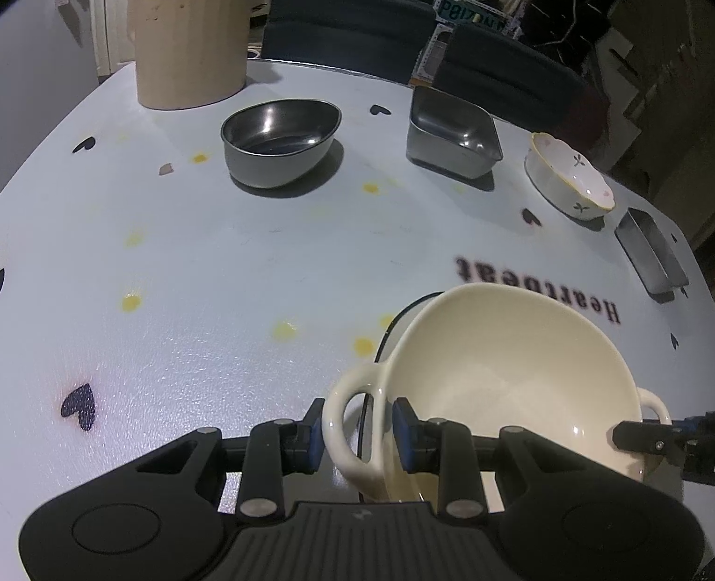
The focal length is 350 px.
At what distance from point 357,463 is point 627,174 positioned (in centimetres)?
326.0

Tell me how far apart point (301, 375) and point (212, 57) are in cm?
35.4

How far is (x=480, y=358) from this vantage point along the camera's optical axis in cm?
20.3

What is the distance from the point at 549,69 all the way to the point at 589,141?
1605mm

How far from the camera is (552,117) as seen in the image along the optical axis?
804 millimetres

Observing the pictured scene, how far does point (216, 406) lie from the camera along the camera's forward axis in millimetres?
187

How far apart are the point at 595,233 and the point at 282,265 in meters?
0.42

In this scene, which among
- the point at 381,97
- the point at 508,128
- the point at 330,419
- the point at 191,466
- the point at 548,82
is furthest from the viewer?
the point at 548,82

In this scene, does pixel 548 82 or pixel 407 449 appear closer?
pixel 407 449

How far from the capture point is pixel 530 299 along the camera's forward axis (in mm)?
195

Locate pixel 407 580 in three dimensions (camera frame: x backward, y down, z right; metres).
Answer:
(-0.038, 0.043, 0.007)

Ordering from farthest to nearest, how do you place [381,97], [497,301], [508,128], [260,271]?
[508,128] → [381,97] → [260,271] → [497,301]

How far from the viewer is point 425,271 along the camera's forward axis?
28.0cm

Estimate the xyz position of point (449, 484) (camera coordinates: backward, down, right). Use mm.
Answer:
(-66, 42, 20)

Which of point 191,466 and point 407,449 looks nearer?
point 191,466

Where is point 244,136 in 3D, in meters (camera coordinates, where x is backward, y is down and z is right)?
(-0.286, -0.143, -0.102)

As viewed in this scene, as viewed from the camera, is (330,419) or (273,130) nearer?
(330,419)

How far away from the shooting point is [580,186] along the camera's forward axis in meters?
0.44

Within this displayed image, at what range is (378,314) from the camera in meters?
0.25

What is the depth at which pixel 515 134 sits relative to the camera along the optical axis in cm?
49.3

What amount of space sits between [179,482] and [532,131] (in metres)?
1.09

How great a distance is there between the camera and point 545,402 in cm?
20.1

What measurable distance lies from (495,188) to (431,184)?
3.62 inches
